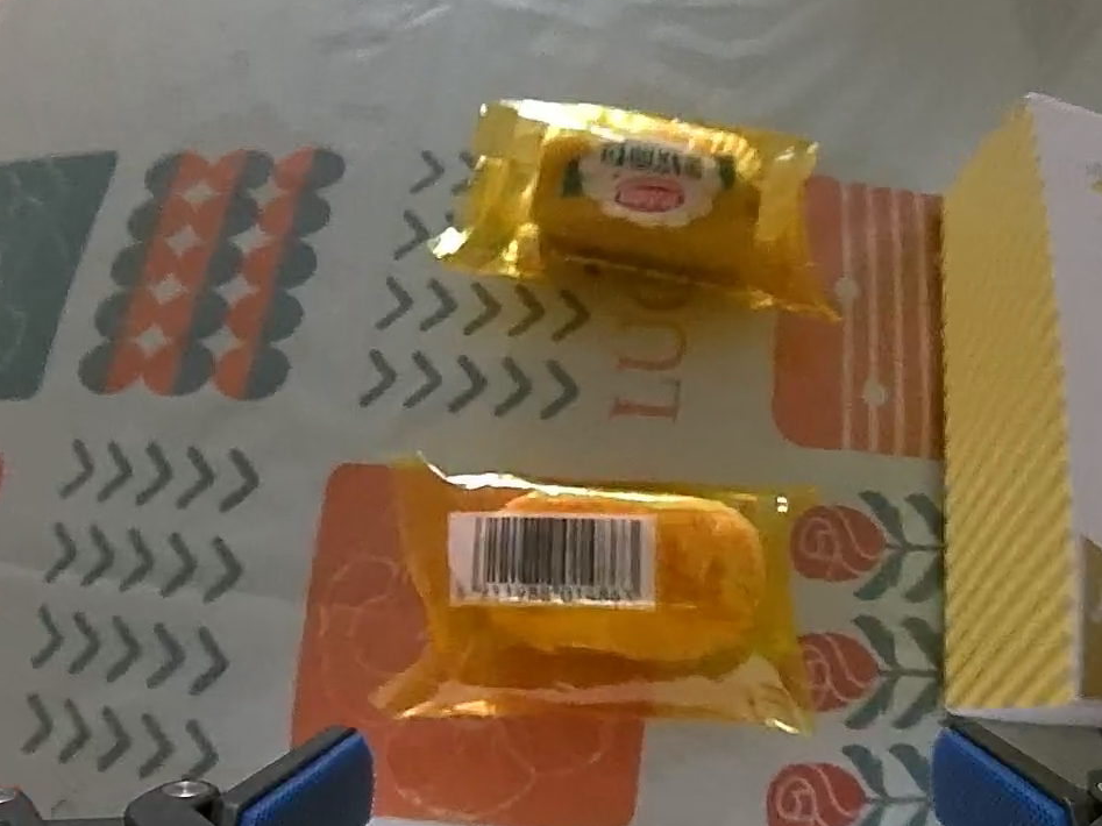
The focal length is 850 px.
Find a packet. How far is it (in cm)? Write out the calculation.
Pixel: (564, 599)
Opposite edges: (418, 590), (792, 603)
Span in the image = sqrt((792 - 418)**2 + (603 - 590)**2) = 374 px
True span ~ 9.8 cm
Depth = focal length * true span / span in the image = 850 * 9.8 / 374 = 22.3 cm
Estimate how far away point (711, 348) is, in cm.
26.7
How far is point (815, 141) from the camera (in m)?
0.293
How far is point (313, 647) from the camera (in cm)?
23.0
